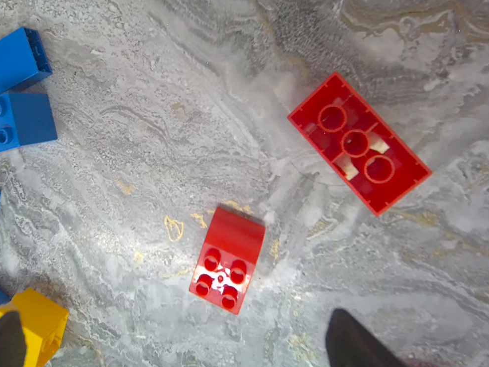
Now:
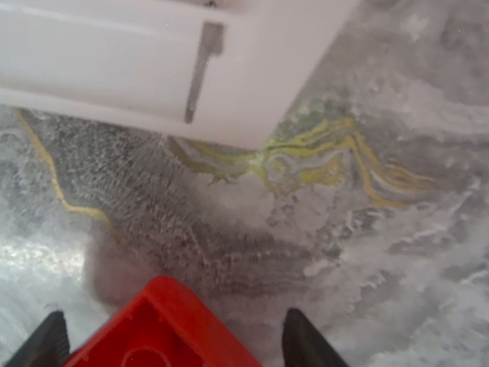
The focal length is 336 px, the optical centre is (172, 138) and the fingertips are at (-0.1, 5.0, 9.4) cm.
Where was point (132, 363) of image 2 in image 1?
[324, 115]
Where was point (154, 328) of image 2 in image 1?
[338, 94]
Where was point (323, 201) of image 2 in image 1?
[436, 42]
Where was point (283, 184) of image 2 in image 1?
[410, 34]
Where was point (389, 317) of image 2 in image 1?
[484, 116]
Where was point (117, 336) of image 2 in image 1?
[318, 97]
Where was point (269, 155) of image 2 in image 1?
[400, 17]
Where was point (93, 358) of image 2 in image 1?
[304, 109]
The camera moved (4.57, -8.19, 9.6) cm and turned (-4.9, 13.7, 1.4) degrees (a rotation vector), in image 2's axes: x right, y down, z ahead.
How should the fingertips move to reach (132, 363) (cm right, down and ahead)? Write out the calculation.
Same point in image 1: (324, 115)
Lens distortion: small
Without the rotation = (324, 115) rotated by (4.9, -13.7, -1.4) degrees = (235, 86)
Shift in y = 86 - 363 = -277 px
Pixels from centre = 86 - 138 = -52 px
Depth = (focal length × move down - pixels from centre × move ahead) / shift = (336 × (-8.19) - (-52) × 9.6) / (-277) = (-2751.84 - (-499.2)) / (-277) = -2252.64 / (-277) = 8.1 cm
Right of the camera ≈ -1.0 cm
Down from the camera ≈ 5.1 cm
From the fingertips = (right, down, depth) - fingertips = (-1.0, 5.1, 8.1) - (-0.1, 5.0, 9.4) = (-0.9, 0.1, -1.3) cm
Between the fingers? yes
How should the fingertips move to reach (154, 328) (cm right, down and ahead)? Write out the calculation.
Same point in image 1: (338, 94)
Lens distortion: small
Without the rotation = (338, 94) rotated by (4.9, -13.7, -1.4) degrees = (247, 66)
Shift in y = 66 - 328 = -262 px
Pixels from centre = 66 - 138 = -72 px
Depth = (focal length × move down - pixels from centre × move ahead) / shift = (336 × (-8.19) - (-72) × 9.6) / (-262) = (-2751.84 - (-691.2)) / (-262) = -2060.64 / (-262) = 7.9 cm
Right of the camera ≈ -0.4 cm
Down from the camera ≈ 4.2 cm
From the fingertips = (right, down, depth) - fingertips = (-0.4, 4.2, 7.9) - (-0.1, 5.0, 9.4) = (-0.3, -0.8, -1.5) cm
Between the fingers? maybe
